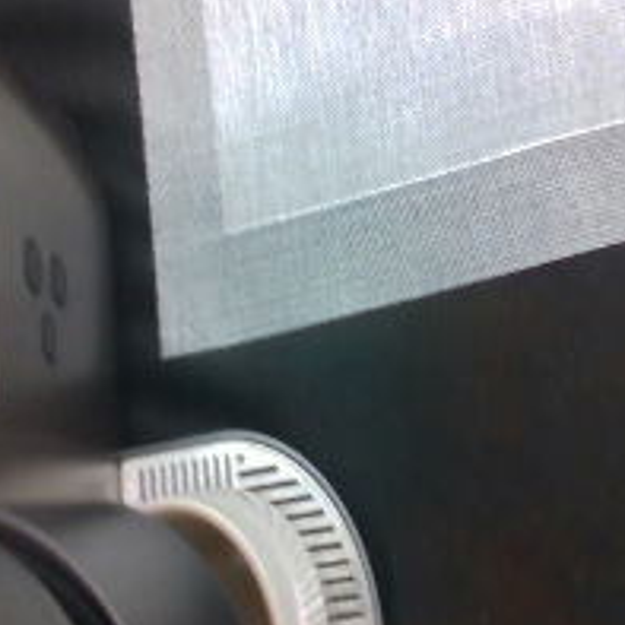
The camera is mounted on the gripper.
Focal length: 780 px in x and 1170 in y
Q: depth from camera for the spot at [502, 588]
(in centimetres)
A: About 39.1 centimetres.
Q: Give the depth of the spot at [125, 360] relative to the camera. (in centimetres)
A: Looks like 43.0 centimetres.
Q: How far back from the lens is the spot at [328, 471]? (in centimetres)
A: About 41.0 centimetres.
Q: How far does the spot at [420, 410] lie from the point of view of this shot? (in centimetres)
A: The spot at [420, 410] sits about 40.7 centimetres away.
Q: What depth would a depth sensor at the camera report for the spot at [312, 506]? (in centimetres)
A: Somewhere near 38.5 centimetres.
